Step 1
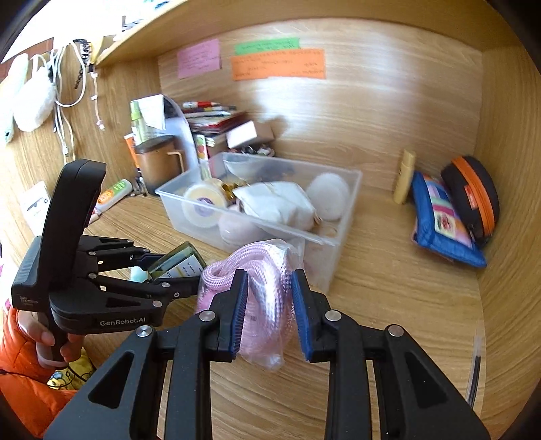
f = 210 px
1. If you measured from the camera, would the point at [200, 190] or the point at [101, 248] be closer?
The point at [101, 248].
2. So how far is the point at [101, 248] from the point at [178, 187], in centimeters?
Approximately 16.9 centimetres.
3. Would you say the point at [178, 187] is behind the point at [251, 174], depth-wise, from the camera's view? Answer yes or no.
No.
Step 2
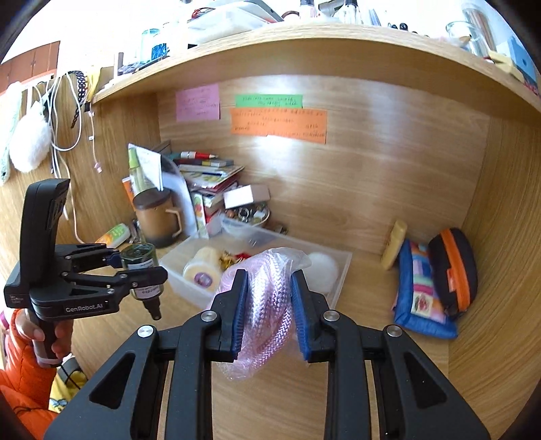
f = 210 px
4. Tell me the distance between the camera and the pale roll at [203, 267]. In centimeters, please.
Approximately 29.6 centimetres.
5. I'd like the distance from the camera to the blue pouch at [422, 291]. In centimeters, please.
Approximately 23.7 centimetres.
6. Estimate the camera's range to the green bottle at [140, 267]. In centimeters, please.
Approximately 17.9 centimetres.
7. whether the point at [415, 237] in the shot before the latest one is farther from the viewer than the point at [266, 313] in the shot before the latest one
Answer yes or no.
Yes.
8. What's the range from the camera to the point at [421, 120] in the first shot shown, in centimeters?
Approximately 26.5 centimetres.
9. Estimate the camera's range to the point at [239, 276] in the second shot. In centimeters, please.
Approximately 10.8 centimetres.
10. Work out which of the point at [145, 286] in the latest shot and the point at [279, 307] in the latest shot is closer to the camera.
The point at [279, 307] in the latest shot.
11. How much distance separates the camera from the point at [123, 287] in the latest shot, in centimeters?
Approximately 14.3 centimetres.
